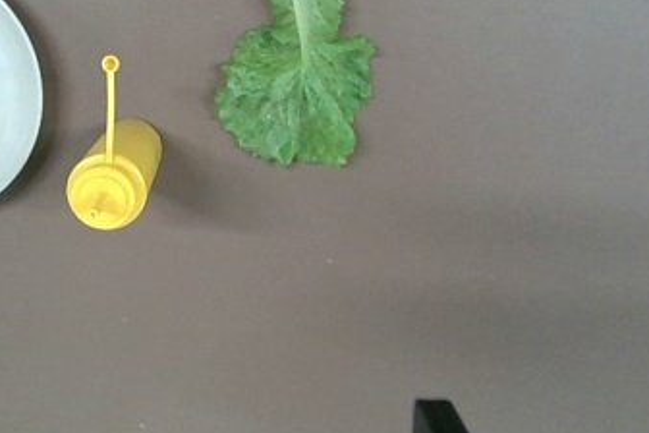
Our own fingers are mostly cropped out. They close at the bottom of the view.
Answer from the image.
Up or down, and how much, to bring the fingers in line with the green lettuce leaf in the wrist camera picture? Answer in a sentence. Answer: Offset is 6.5 centimetres up.
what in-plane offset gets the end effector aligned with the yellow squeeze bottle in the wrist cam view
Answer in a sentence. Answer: That's 6.7 centimetres to the left and 0.2 centimetres up.
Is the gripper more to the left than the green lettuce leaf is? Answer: Yes.
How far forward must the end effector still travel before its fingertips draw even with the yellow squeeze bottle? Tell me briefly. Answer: Estimated 27.6 centimetres.
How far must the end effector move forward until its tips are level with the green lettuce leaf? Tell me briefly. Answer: Estimated 40.0 centimetres.
